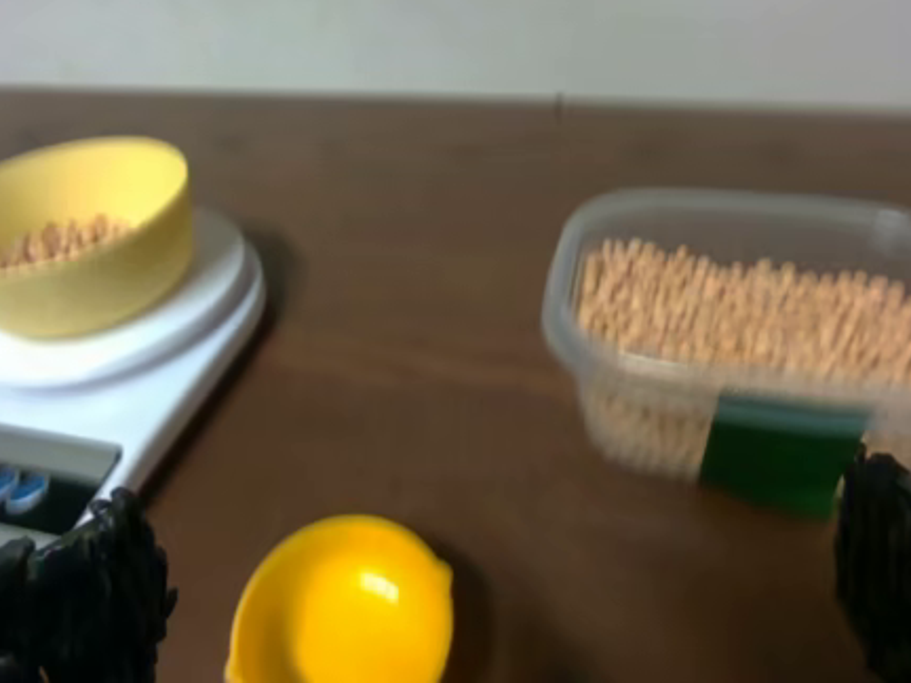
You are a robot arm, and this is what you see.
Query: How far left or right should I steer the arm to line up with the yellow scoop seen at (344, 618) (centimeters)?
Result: left by 4.2
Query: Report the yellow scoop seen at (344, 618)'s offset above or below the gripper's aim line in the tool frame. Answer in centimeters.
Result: down by 11.1
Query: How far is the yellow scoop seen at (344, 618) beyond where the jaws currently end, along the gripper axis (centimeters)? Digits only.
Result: 8.3
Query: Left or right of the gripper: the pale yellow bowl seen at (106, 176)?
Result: left
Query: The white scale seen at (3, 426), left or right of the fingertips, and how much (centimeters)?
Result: left by 19.8
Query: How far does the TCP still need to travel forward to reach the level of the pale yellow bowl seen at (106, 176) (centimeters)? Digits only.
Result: 27.1
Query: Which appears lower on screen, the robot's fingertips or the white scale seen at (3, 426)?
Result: the robot's fingertips
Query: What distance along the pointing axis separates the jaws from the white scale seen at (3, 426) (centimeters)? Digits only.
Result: 16.1
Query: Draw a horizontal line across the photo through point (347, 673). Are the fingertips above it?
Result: yes
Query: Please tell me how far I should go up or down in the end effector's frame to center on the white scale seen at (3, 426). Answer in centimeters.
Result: down by 9.4
